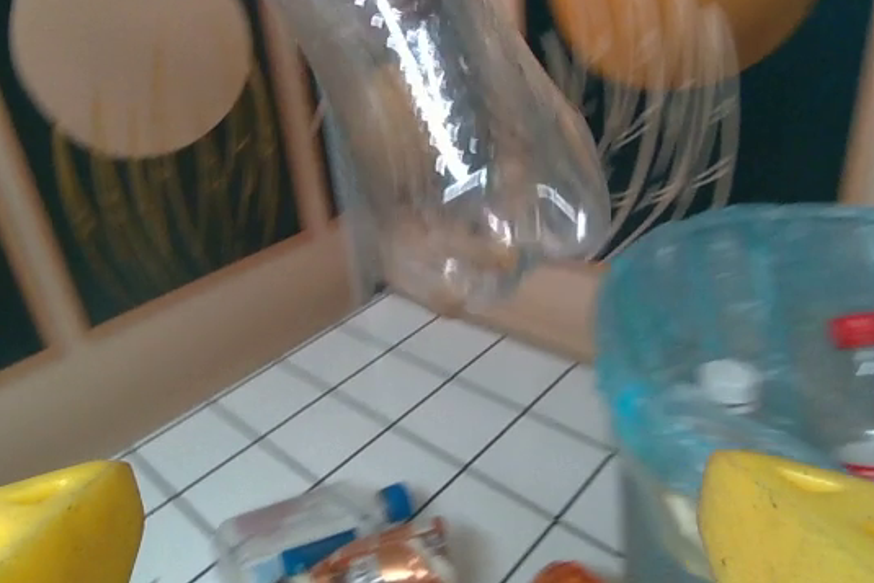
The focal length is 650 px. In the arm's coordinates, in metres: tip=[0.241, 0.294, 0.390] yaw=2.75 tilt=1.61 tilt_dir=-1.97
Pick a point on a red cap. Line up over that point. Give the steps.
Red cap: pixel (871, 329)
Spot straight below the gripper: below the picture
Error right in the picture: about 0.255 m
Error up in the picture: about 0.251 m
Picture right, in the arm's axes = (cos(yaw), sin(yaw)) = (cos(2.75), sin(2.75)) = (-0.924, 0.382)
Picture up, in the arm's axes = (-sin(yaw), cos(yaw)) = (-0.382, -0.924)
Move = error right * picture right + error up * picture up = 0.255 * (-0.924, 0.382) + 0.251 * (-0.382, -0.924) = (-0.332, -0.135) m
New position = tip + move = (0.241, 0.294) + (-0.332, -0.135) = (-0.091, 0.159) m
Distance to move = sqrt((-0.332)^2 + (-0.135)^2) = 0.358 m
Already lined up (within 0.02 m)? 0.358 >= 0.02, so no
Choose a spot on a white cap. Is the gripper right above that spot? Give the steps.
White cap: pixel (731, 381)
Spot straight below the gripper: below the picture
Error right in the picture: about 0.166 m
Error up in the picture: about 0.232 m
Picture right, in the arm's axes = (cos(yaw), sin(yaw)) = (cos(2.75), sin(2.75)) = (-0.924, 0.382)
Picture up, in the arm's axes = (-sin(yaw), cos(yaw)) = (-0.382, -0.924)
Move = error right * picture right + error up * picture up = 0.166 * (-0.924, 0.382) + 0.232 * (-0.382, -0.924) = (-0.242, -0.151) m
New position = tip + move = (0.241, 0.294) + (-0.242, -0.151) = (-0.001, 0.143) m
Distance to move = sqrt((-0.242)^2 + (-0.151)^2) = 0.285 m
Lined up (within 0.02 m)? 0.285 >= 0.02, so no
